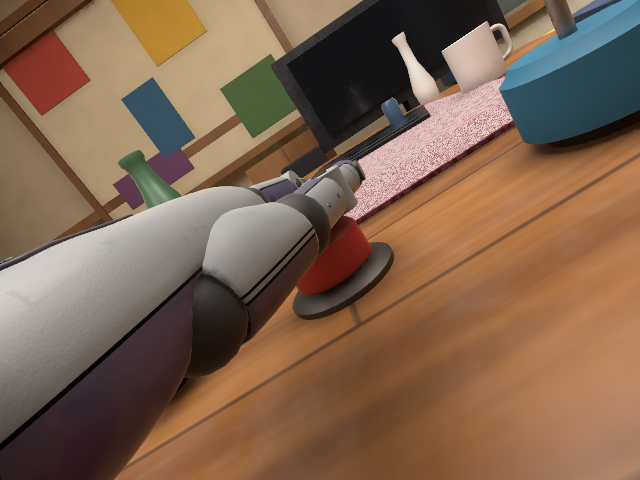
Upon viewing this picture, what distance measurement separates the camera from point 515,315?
0.523 ft

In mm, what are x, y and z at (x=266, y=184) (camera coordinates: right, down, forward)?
(-23, -23, 154)

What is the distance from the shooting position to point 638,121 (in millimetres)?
248

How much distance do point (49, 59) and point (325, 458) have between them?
9.227 ft

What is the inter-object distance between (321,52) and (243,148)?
0.88 metres

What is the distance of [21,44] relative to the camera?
6.879ft

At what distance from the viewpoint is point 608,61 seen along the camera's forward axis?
22.8cm

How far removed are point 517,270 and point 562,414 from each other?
0.282ft

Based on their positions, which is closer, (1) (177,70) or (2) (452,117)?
(2) (452,117)

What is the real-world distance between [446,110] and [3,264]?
0.80 m

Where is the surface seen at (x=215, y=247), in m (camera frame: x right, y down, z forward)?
(-0.025, 0.002, 0.088)

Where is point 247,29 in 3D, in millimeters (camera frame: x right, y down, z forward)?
(-434, -1260, 2185)

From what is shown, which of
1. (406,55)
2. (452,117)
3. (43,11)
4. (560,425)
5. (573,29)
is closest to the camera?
(560,425)

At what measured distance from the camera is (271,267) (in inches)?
3.69

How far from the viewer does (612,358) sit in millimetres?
119

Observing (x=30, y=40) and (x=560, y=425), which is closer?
(x=560, y=425)

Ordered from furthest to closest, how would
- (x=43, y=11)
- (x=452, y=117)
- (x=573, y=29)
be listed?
(x=43, y=11) → (x=452, y=117) → (x=573, y=29)

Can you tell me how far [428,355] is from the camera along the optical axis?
6.67 inches

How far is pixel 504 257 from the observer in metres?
0.20

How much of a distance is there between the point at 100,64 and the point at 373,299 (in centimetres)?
260.0

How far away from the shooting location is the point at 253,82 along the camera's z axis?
2.25m

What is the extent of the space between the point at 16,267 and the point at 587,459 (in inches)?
5.57

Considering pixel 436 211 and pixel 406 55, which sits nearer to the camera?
pixel 436 211
